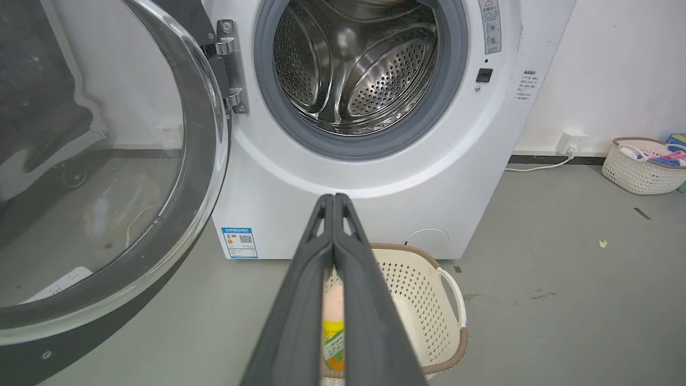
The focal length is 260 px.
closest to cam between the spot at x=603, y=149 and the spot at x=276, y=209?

spot at x=276, y=209

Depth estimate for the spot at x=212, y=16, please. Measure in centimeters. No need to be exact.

37

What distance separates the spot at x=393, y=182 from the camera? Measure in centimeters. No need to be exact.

54

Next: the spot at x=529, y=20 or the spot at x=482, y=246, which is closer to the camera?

spot at x=529, y=20

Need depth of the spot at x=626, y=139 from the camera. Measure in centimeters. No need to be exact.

104

